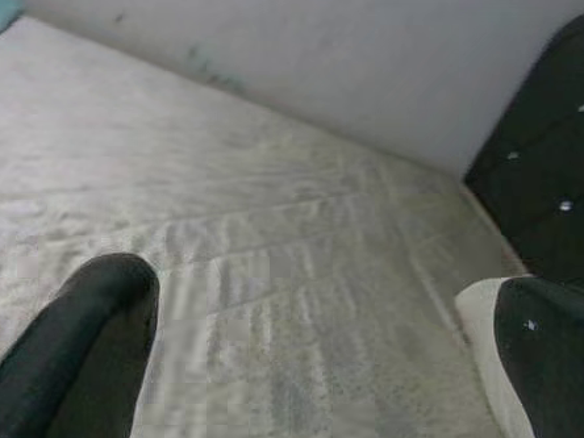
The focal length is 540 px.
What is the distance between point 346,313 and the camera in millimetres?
789

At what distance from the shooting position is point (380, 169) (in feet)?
4.483

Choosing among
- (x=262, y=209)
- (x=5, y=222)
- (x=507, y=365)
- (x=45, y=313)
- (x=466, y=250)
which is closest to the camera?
(x=45, y=313)

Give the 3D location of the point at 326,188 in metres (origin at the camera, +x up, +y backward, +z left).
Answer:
(0.061, -1.137, -0.075)

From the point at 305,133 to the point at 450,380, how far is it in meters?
0.779

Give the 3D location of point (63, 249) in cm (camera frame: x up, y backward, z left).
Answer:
(-3.8, -66.6, 28.3)

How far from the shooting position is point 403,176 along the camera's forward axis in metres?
1.381

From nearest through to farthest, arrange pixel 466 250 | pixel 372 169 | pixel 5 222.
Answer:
1. pixel 5 222
2. pixel 466 250
3. pixel 372 169

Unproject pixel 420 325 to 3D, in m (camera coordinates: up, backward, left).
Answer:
(-0.172, -0.848, -0.207)

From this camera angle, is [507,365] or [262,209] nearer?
[507,365]

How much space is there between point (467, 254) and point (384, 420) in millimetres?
599

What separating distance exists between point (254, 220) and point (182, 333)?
1.054 feet

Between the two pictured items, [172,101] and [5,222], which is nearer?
[5,222]

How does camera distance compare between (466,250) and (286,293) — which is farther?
(466,250)

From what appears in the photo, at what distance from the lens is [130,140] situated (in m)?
0.976

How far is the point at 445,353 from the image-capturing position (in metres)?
0.814

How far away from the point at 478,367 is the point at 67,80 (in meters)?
0.928

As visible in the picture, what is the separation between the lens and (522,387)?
91mm

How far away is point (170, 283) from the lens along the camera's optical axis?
68.7 cm

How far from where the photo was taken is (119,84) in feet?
3.828

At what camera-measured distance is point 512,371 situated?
0.313 feet

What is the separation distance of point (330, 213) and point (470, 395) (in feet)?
1.425

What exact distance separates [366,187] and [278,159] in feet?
0.710
